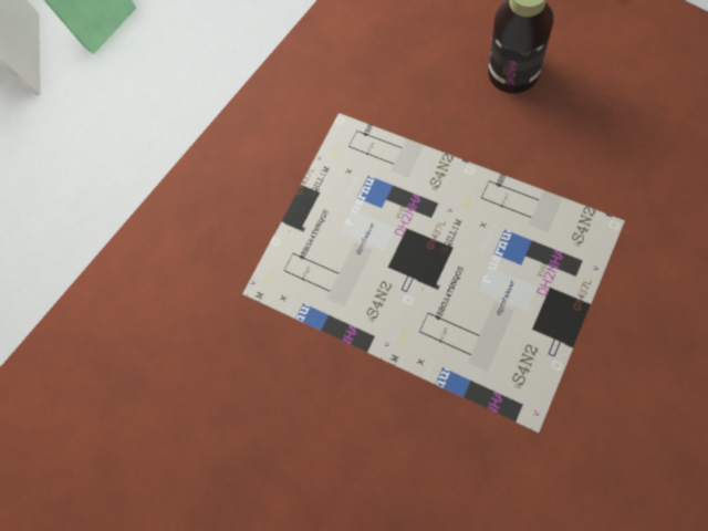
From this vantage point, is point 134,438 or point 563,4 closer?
point 134,438

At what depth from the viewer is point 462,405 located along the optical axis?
0.565m

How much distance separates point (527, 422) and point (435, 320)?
4.64 inches

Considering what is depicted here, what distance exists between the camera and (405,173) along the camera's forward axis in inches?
24.98

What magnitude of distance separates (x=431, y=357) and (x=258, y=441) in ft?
0.568

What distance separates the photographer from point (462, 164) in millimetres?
630

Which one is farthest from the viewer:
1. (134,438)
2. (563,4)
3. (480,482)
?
(563,4)

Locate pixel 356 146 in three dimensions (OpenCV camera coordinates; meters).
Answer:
(0.003, -0.120, 0.649)

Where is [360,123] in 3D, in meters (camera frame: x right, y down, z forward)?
(0.006, -0.145, 0.656)

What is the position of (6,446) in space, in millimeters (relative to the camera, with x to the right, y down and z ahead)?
(-327, 170, 606)

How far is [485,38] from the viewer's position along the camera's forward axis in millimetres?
667

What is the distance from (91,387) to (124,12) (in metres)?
1.553

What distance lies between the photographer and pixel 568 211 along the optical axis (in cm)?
60.3

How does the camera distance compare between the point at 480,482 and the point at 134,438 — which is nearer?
the point at 480,482

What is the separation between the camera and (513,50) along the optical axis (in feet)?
1.900

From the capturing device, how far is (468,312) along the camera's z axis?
1.927 ft

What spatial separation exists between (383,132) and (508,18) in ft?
0.524

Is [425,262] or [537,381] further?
[425,262]

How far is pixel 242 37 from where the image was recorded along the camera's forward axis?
180.7 centimetres

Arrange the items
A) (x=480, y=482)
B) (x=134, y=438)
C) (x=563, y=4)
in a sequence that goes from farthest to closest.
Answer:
(x=563, y=4)
(x=134, y=438)
(x=480, y=482)

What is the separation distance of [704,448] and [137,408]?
19.49 inches

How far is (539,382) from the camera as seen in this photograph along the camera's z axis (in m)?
0.562

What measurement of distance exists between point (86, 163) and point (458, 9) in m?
1.359
